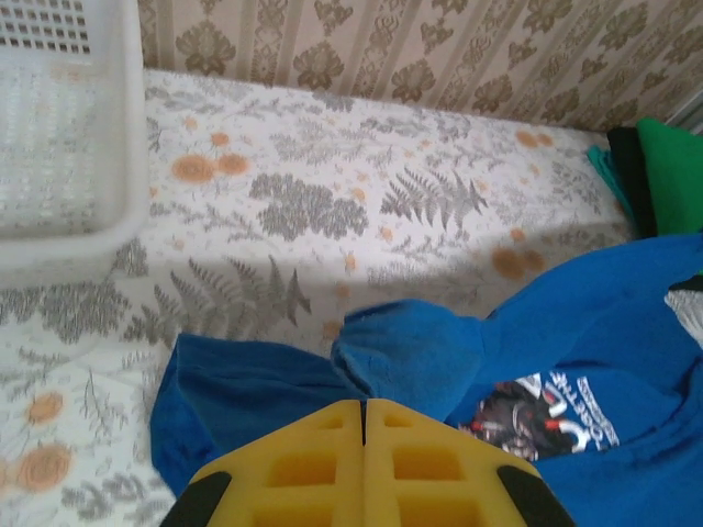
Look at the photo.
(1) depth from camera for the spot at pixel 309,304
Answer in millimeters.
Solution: 398 millimeters
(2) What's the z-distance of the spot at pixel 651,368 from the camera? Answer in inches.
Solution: 19.0 inches
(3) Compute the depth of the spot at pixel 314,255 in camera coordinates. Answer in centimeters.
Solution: 42.9 centimeters
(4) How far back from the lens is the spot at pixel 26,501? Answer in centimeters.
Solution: 26.5 centimeters
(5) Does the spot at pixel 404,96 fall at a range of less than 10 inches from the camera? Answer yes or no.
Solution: no
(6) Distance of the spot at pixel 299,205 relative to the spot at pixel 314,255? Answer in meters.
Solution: 0.063 meters
